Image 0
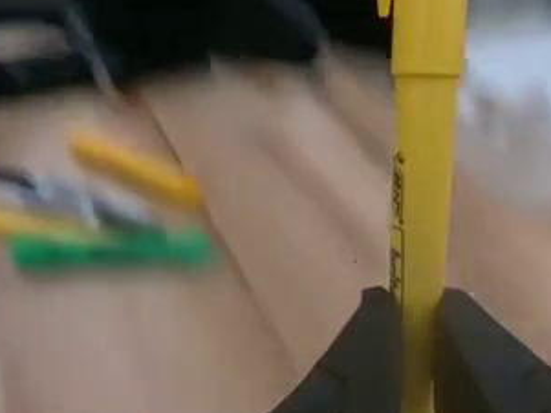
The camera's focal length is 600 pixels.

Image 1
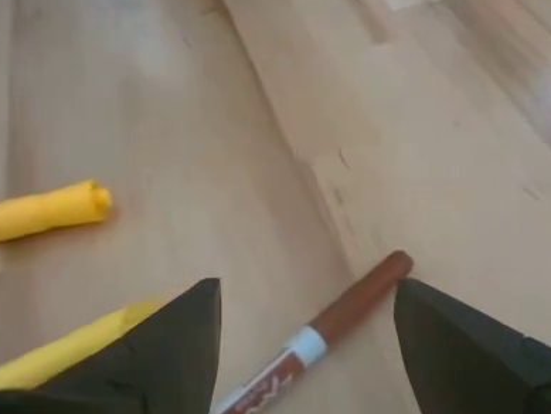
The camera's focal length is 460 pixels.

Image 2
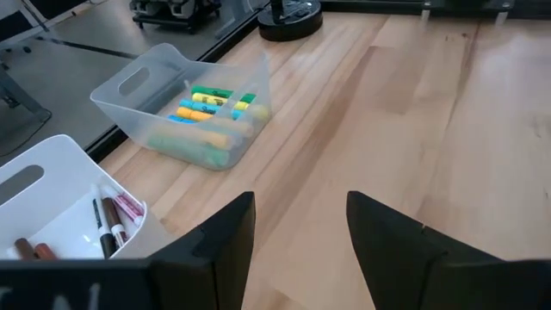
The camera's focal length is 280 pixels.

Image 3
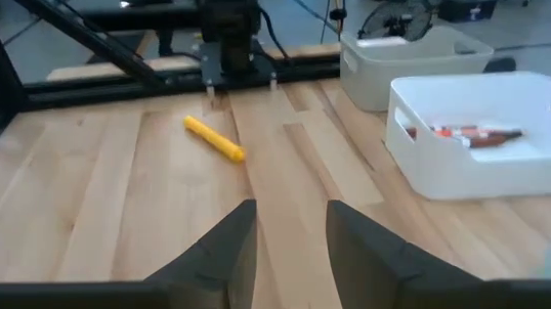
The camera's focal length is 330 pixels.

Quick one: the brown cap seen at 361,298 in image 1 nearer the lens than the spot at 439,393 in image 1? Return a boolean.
false
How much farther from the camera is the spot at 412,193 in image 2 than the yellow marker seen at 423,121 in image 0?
17.3 cm
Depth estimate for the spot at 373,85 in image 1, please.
24.5 cm
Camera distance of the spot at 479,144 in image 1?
21.7 cm
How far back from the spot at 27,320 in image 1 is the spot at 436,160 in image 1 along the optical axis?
3.2 cm
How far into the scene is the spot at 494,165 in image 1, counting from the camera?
21.0 cm
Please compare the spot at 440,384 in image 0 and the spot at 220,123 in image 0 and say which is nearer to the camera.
the spot at 440,384 in image 0
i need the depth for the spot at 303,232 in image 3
31.9 cm
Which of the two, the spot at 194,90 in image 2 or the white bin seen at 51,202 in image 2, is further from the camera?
the spot at 194,90 in image 2
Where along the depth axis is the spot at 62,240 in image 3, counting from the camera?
30.8 cm
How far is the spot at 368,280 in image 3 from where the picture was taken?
7.5 cm
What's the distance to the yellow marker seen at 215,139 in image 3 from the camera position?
42.2 cm
